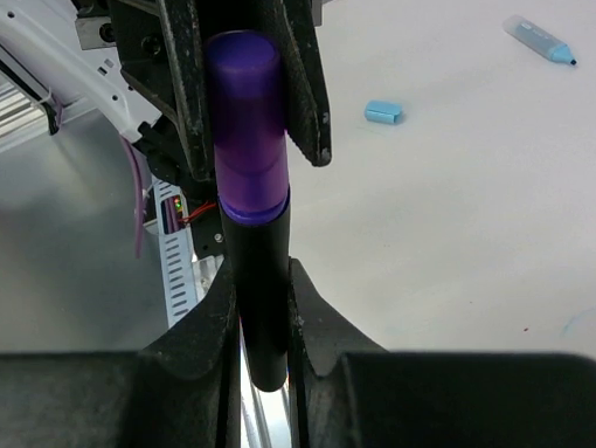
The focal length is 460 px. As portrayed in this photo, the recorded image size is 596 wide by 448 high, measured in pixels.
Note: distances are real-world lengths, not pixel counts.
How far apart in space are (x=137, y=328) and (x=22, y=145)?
44.5 centimetres

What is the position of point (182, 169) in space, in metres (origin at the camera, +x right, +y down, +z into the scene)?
(-0.120, -0.057, 0.468)

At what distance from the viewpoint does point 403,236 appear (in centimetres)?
48.5

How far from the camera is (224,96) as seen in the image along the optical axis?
7.8 centimetres

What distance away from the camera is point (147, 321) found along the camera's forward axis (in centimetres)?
52.5

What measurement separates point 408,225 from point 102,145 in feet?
1.583

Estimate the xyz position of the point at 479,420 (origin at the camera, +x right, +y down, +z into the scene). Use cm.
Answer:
(1.3, 1.4, 3.3)

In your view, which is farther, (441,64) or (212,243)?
(441,64)

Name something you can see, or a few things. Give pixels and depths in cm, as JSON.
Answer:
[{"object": "black marker", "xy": [256, 246], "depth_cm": 10.1}, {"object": "purple cap", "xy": [247, 123], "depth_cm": 8.1}]

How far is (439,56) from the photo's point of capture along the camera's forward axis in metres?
0.580

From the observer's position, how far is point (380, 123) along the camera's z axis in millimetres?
559

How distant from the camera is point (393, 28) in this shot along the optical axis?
0.626 metres

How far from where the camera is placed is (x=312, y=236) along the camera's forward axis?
515mm

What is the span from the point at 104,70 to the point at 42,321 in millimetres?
341

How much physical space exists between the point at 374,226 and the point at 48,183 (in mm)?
512

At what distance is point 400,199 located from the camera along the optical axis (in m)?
0.505

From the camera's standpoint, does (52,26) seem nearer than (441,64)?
Yes
